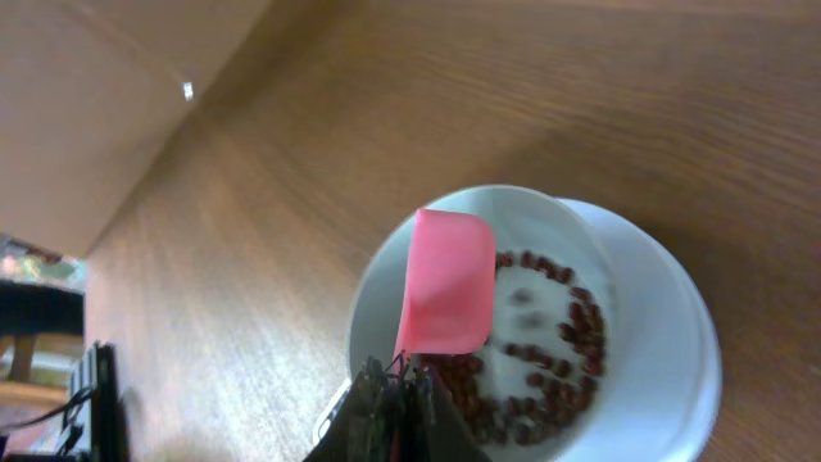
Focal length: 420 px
To get the bowl near (534, 223) out of the picture by the shortest sideways route, do I slide it right or left?

Right.

If the picture stays fixed, which way must the frame move to put the bowl near (534, 223) in the centre, left or right?

Right.

